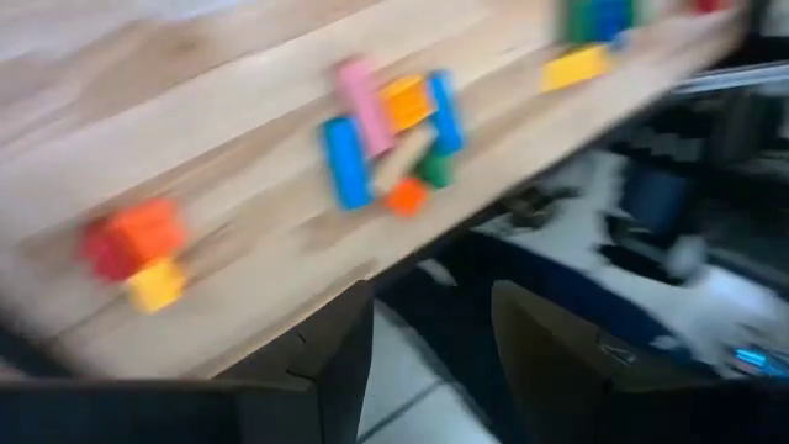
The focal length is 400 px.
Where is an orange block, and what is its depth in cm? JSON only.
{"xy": [407, 199], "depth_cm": 36.1}
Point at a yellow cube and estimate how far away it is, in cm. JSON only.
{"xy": [157, 283], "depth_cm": 27.2}
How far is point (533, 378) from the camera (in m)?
0.080
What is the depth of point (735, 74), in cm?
53.0
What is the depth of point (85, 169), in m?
0.248
